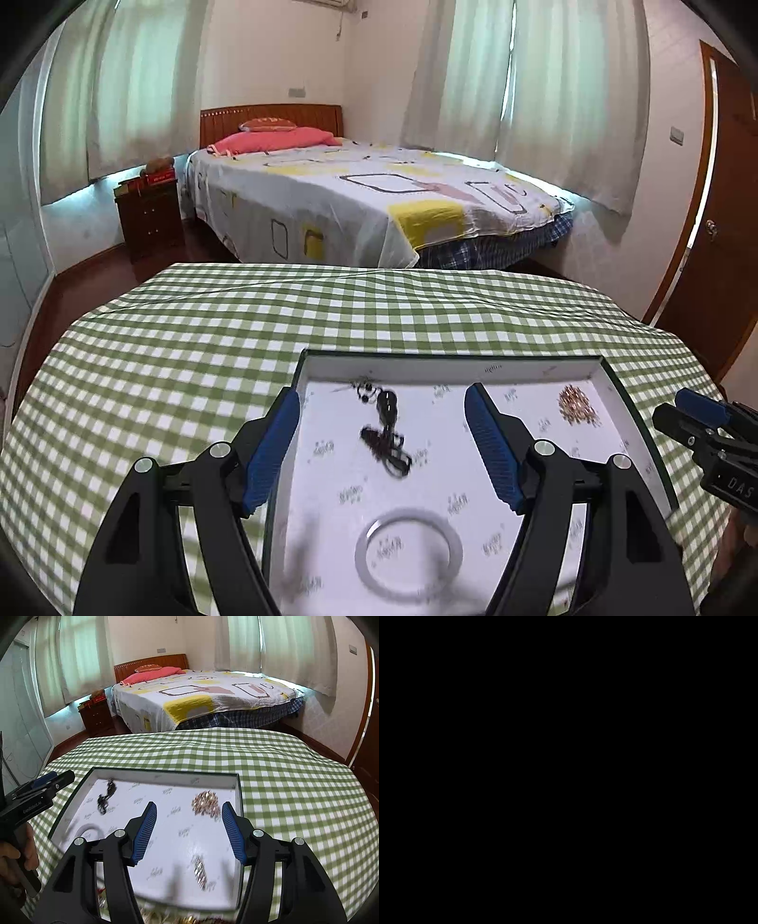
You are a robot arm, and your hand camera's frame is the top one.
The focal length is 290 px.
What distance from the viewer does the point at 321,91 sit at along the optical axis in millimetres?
2046

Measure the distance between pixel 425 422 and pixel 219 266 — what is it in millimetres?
440

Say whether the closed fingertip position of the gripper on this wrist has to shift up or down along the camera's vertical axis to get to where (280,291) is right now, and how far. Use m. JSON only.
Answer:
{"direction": "up", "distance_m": 0.069}

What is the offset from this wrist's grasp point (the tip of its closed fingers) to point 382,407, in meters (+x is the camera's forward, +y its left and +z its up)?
(0.098, 0.000, -0.039)

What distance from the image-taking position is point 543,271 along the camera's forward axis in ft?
5.329

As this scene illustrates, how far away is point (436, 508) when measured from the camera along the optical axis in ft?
0.556

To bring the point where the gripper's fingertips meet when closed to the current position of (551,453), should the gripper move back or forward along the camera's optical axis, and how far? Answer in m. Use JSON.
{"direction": "back", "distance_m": 0.064}

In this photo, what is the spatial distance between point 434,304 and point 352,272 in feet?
0.507

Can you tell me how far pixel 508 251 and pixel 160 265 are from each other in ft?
6.102

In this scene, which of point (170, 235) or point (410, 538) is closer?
point (410, 538)

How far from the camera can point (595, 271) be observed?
1373 mm

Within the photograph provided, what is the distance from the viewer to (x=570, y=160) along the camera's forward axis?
114.9 centimetres

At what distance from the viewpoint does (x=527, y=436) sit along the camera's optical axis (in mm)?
79

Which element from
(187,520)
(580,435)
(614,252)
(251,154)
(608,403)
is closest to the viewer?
(187,520)

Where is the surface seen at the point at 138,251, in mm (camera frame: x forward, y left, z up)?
(1376, 1618, 433)

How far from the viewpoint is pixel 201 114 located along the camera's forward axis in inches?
56.55

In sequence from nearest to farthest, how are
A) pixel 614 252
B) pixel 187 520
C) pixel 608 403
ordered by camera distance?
pixel 187 520
pixel 608 403
pixel 614 252

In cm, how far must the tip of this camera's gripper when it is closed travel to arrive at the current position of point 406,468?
10.3

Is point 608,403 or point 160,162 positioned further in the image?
point 160,162

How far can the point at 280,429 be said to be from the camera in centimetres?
9.1

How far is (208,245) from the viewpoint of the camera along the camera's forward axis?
162.1 centimetres

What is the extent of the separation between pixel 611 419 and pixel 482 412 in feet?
0.875

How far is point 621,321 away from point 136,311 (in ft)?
2.731

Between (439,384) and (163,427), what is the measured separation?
259 mm

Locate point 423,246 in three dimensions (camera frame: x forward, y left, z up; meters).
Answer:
(0.559, -0.079, 0.137)

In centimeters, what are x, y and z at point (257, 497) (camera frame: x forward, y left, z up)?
(6.5, 3.5, -5.1)

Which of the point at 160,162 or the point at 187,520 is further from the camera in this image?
the point at 160,162
